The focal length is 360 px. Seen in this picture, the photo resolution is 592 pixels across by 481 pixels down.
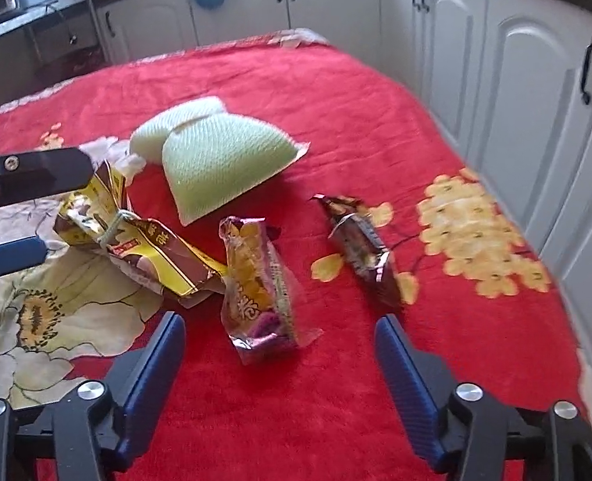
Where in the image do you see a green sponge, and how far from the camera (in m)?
(224, 163), 0.200 m

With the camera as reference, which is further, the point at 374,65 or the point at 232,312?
the point at 374,65

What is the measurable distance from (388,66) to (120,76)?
4.323 ft

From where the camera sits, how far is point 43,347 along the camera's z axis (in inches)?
5.89

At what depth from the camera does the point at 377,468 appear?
0.356 feet

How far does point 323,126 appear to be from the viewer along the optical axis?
0.908ft

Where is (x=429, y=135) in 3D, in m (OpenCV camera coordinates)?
(0.101, -0.078, 0.247)

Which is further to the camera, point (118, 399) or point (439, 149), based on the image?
point (439, 149)

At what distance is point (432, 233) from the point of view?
18.1 cm

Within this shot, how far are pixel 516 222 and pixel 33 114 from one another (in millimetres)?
1009

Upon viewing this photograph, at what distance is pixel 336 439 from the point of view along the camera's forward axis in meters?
0.119

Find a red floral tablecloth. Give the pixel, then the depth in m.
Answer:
[341,129], 0.269 m

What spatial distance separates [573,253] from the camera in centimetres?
53.8

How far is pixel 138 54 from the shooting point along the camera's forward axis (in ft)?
4.430

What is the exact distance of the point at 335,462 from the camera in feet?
0.370

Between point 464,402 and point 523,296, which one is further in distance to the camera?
point 523,296

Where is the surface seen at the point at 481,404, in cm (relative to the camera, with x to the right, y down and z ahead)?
(4.3, 3.8, 6.8)

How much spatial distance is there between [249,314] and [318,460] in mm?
67

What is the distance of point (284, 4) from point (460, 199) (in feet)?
4.833
